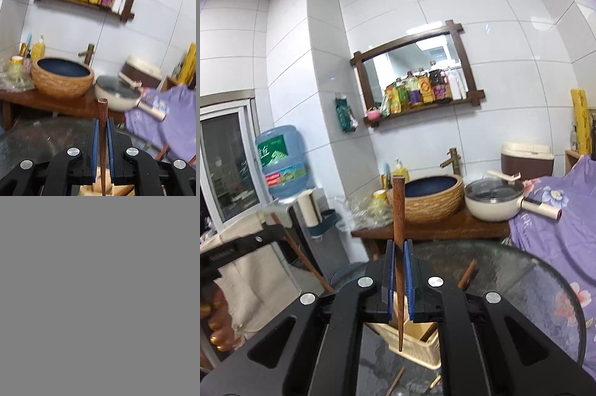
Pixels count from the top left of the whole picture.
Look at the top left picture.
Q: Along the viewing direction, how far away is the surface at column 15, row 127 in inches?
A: 21.5in
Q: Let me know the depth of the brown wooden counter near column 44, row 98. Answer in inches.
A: 31.3in
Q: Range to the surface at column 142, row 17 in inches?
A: 40.7in
